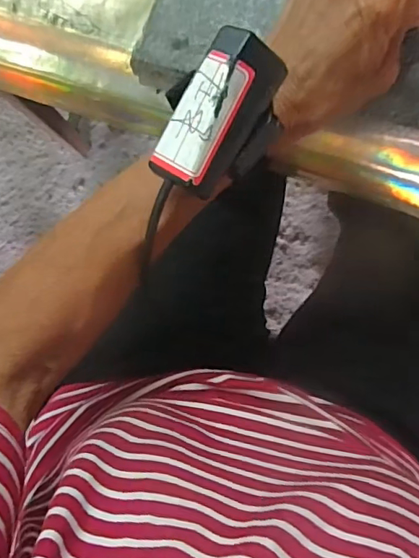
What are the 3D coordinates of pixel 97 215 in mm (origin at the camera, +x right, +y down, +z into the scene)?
(-61, -34, 254)

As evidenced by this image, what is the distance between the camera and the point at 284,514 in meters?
0.246

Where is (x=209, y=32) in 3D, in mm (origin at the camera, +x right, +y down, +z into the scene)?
(-4, -160, 324)

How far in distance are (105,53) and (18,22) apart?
0.244 ft

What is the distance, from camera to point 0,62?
377 millimetres

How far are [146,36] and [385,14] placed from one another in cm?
14.9

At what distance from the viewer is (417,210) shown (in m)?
0.441

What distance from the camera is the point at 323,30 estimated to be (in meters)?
0.249

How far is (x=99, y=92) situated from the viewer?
0.385m

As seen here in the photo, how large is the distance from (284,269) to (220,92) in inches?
29.32

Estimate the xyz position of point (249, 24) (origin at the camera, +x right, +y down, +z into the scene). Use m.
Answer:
(0.021, -0.163, 0.326)

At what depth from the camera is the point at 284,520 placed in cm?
24.3

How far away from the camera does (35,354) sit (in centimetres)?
24.0

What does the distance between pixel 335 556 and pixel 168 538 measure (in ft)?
0.245

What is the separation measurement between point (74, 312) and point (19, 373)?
0.041m

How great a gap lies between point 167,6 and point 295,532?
30.8 cm

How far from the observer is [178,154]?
22.6 cm

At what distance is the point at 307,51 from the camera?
25.4 cm
